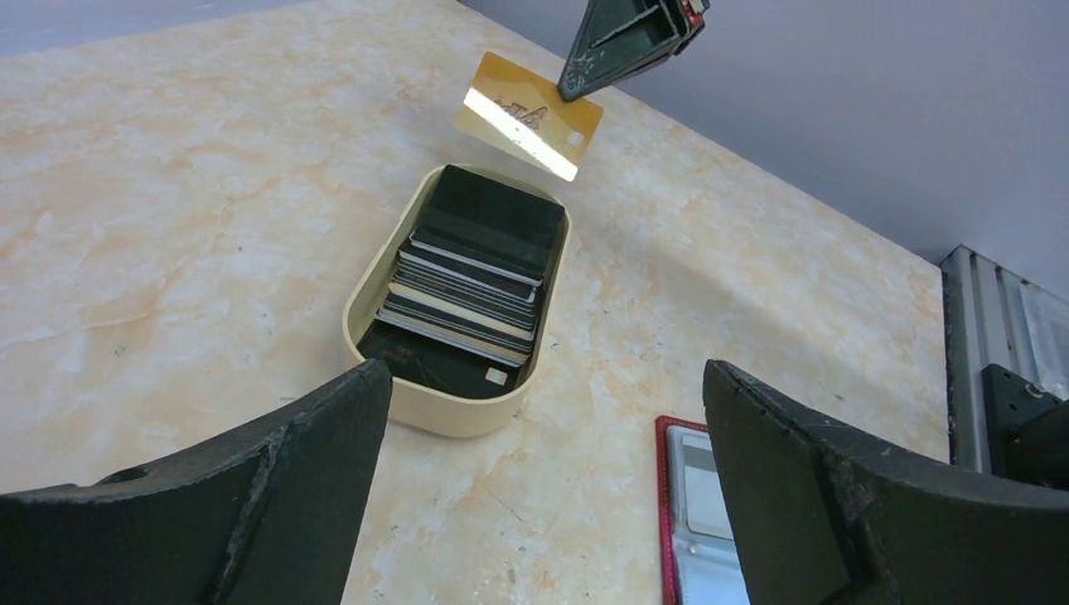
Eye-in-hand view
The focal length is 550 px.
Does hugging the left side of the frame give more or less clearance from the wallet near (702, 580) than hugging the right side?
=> more
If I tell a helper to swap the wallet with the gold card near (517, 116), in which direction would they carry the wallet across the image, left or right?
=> left
